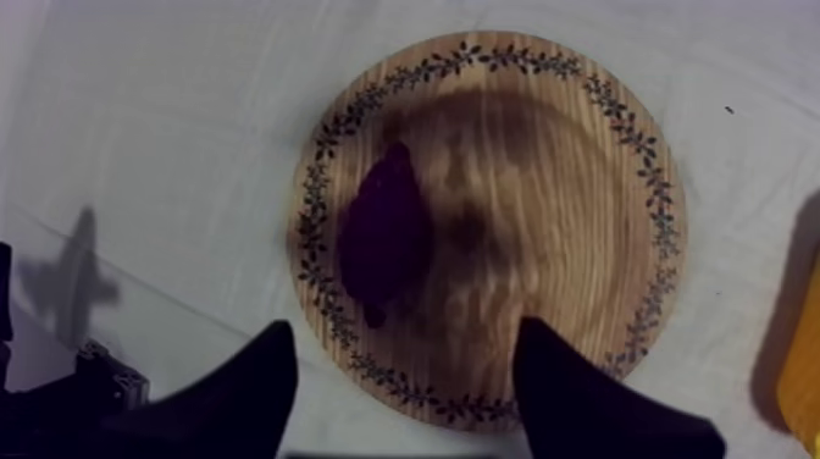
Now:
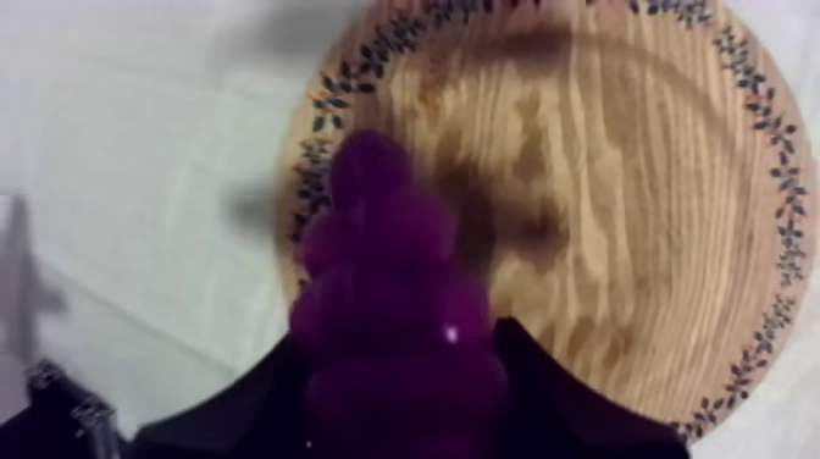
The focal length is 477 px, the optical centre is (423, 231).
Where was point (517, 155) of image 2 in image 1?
[447, 173]
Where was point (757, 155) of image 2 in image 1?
[624, 162]
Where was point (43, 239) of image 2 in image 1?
[105, 242]
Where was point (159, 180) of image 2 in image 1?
[206, 195]
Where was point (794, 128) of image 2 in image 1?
[654, 139]
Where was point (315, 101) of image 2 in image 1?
[317, 141]
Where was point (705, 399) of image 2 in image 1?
[609, 354]
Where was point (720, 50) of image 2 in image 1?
[589, 91]
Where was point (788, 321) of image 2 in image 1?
[672, 288]
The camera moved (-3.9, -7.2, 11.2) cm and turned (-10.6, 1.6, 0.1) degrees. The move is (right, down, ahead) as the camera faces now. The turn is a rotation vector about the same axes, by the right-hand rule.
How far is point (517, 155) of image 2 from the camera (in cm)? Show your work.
Match in image 1: (447, 173)
Lens distortion: small
Corrected for the turn = (447, 173) rotated by (10.6, -1.6, -0.1) degrees = (434, 80)
Disparity in x = 434 - 517 = -83 px
Pixels from centre = 434 - 423 = 11 px
Depth = (focal length * move right - pixels from centre * move ahead) / disparity = (477 * (-3.9) - 11 * 11.2) / (-83) = (-1860.3 - 123.2) / (-83) = -1983.5 / (-83) = 23.9 cm
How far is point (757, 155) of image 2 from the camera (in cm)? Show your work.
Match in image 1: (624, 162)
Lens distortion: too large to triangulate
Depth: about 20.9 cm
